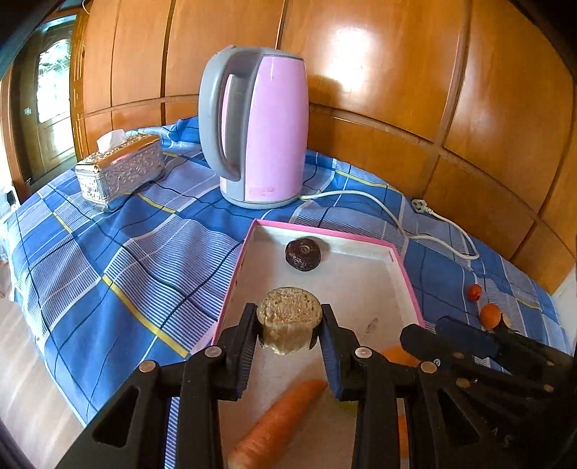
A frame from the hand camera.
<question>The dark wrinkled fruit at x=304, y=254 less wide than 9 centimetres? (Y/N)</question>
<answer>Y</answer>
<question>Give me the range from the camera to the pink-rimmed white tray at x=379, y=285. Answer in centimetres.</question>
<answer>25 centimetres</answer>
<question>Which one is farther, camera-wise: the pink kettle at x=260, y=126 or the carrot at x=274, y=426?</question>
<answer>The pink kettle</answer>
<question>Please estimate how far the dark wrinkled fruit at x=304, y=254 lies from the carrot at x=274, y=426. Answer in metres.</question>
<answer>0.17 metres</answer>
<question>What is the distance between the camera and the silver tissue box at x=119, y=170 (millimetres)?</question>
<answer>283 millimetres</answer>
